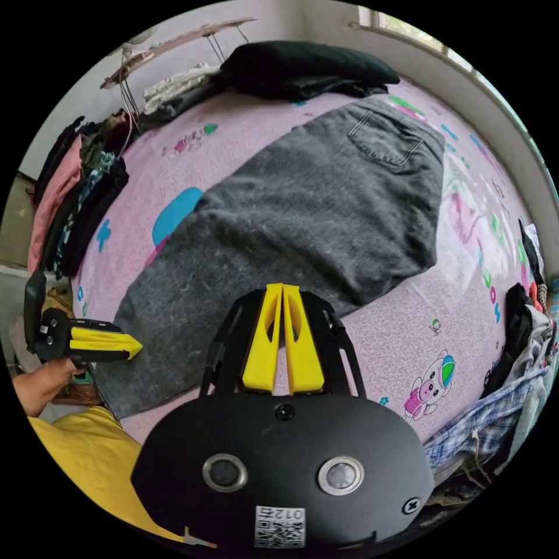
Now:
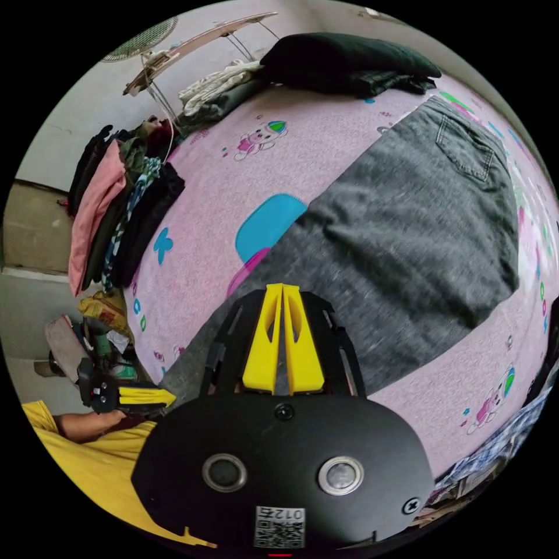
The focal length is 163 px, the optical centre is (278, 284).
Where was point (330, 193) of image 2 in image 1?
[221, 184]
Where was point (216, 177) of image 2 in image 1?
[152, 173]
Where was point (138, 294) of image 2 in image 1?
[82, 282]
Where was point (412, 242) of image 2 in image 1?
[289, 220]
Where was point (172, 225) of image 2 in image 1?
[112, 216]
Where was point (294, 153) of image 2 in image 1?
[213, 152]
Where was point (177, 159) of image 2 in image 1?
[130, 155]
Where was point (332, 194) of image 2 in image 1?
[223, 185]
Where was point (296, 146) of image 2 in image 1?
[217, 146]
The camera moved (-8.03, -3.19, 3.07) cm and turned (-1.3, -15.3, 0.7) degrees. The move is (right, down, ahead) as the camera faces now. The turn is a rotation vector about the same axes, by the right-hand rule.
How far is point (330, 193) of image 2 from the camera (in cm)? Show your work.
In image 1: (221, 184)
Lens distortion: too large to triangulate
Depth by eye ≈ 16.3 cm
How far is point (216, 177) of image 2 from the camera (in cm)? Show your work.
In image 1: (152, 173)
Lens distortion: too large to triangulate
Depth by eye ≈ 25.6 cm
